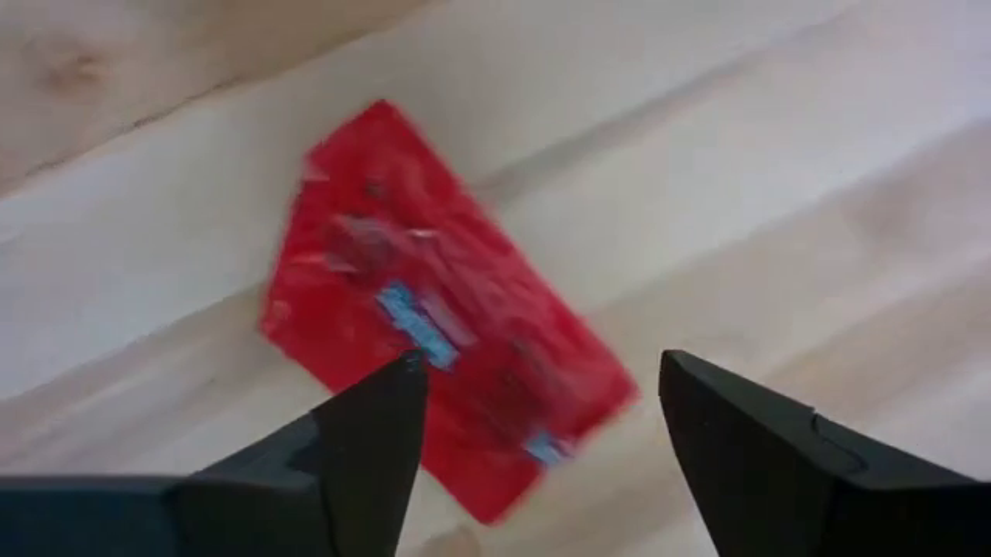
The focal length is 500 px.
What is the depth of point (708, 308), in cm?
15.1
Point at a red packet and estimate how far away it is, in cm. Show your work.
Location: (404, 276)
Endpoints: (302, 188), (546, 466)
Apparent span = sqrt((546 - 302)^2 + (466 - 188)^2) = 370 px
Real span: about 10.3 cm
Distance from the camera = focal length * real span / apparent span = 500 * 10.3 / 370 = 13.9 cm
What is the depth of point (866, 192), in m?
0.15
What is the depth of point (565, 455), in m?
0.15
